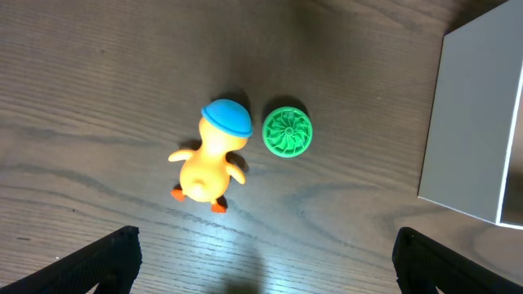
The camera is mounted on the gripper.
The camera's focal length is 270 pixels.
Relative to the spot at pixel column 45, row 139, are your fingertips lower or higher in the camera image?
lower
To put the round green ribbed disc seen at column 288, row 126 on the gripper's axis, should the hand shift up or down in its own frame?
down
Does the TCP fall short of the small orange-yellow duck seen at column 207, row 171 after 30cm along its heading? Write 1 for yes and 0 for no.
0
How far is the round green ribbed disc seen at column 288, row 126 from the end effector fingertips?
18.4cm
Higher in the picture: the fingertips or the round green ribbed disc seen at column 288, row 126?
the round green ribbed disc seen at column 288, row 126
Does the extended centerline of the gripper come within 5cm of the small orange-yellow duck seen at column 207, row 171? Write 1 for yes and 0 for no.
0
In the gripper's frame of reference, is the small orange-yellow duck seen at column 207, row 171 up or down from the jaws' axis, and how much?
down: 6.0cm
